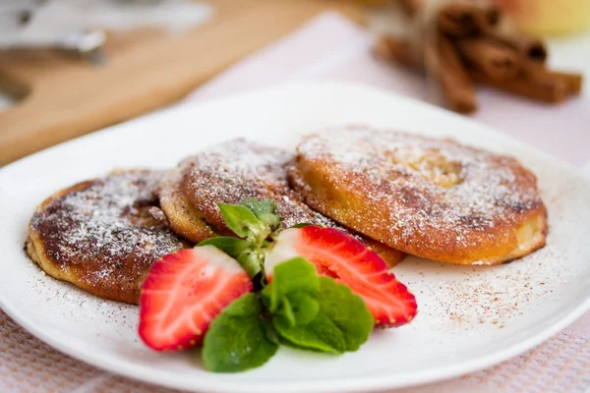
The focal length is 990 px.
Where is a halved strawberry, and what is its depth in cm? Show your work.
Location: (347, 270)
Endpoints: (280, 233), (414, 309)
Apparent span = sqrt((414 - 280)^2 + (309 - 233)^2) = 154 px
True span: about 4.1 cm
Depth = focal length * true span / apparent span = 990 * 4.1 / 154 = 26.4 cm
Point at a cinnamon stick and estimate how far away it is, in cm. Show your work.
Location: (526, 86)
Endpoints: (471, 77), (565, 93)
Apparent span = sqrt((565 - 471)^2 + (93 - 77)^2) = 95 px
True span: about 4.3 cm
Depth = focal length * true span / apparent span = 990 * 4.3 / 95 = 44.8 cm
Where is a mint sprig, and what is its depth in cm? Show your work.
Location: (278, 301)
Endpoints: (219, 204), (325, 352)
Apparent span = sqrt((325 - 219)^2 + (352 - 204)^2) = 182 px
True span: about 4.7 cm
Depth = focal length * true span / apparent span = 990 * 4.7 / 182 = 25.6 cm
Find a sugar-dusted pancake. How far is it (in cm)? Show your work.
Location: (423, 194)
Endpoints: (295, 162), (547, 227)
Apparent span = sqrt((547 - 295)^2 + (227 - 162)^2) = 260 px
True span: about 8.0 cm
Depth = focal length * true span / apparent span = 990 * 8.0 / 260 = 30.5 cm
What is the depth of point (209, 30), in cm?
51.7
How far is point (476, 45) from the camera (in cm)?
45.6
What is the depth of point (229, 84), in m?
0.444
